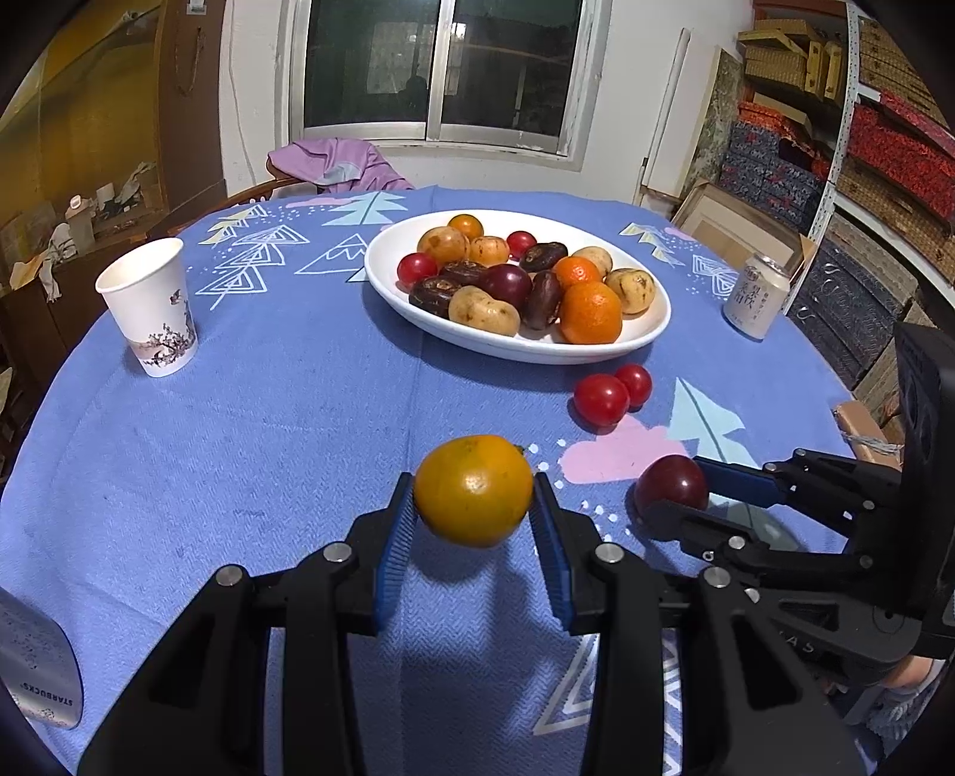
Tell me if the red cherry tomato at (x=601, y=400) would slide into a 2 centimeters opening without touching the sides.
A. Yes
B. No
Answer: B
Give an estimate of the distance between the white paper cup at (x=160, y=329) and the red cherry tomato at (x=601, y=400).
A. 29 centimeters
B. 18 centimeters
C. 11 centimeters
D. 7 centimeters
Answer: A
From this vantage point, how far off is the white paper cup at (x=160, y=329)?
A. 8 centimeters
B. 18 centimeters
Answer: B
